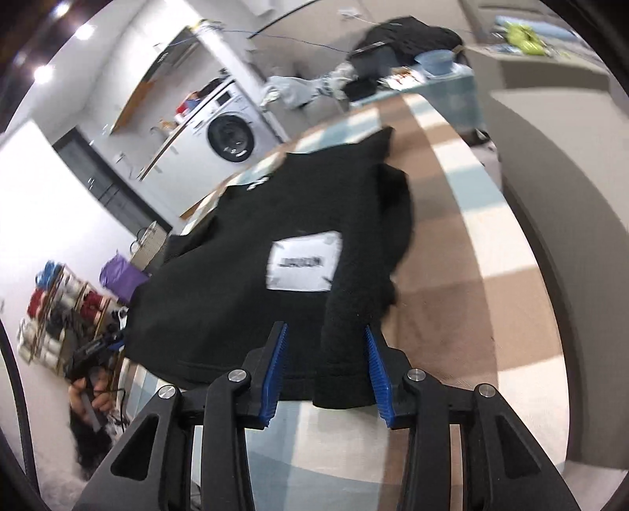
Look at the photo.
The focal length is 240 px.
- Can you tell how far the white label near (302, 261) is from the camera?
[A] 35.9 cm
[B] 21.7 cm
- B
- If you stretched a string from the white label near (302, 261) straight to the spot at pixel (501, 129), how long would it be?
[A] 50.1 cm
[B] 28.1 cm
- B
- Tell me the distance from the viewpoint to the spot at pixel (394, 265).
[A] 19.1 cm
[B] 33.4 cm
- A
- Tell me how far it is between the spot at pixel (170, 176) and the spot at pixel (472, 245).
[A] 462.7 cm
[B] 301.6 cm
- B
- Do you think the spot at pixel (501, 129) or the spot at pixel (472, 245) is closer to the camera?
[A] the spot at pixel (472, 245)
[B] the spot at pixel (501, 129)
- A
